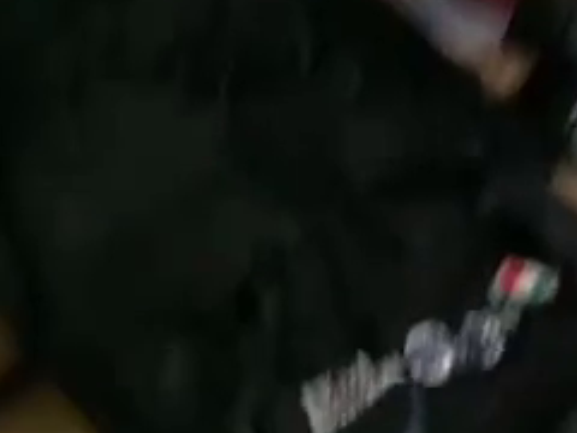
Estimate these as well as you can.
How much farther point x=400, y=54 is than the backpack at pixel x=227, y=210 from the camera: 10.1 centimeters.
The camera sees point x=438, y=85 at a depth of 46.3 centimeters.
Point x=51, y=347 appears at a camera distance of 33.7 centimeters.
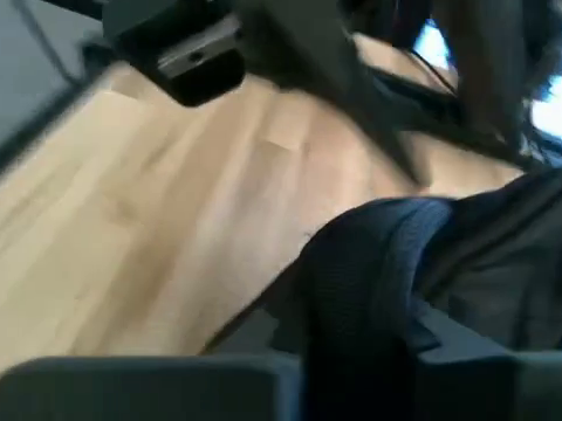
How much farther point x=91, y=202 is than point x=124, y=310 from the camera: 4.0 centimeters.
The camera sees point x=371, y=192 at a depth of 34.4 centimeters.
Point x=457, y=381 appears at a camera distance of 4.7 centimeters.
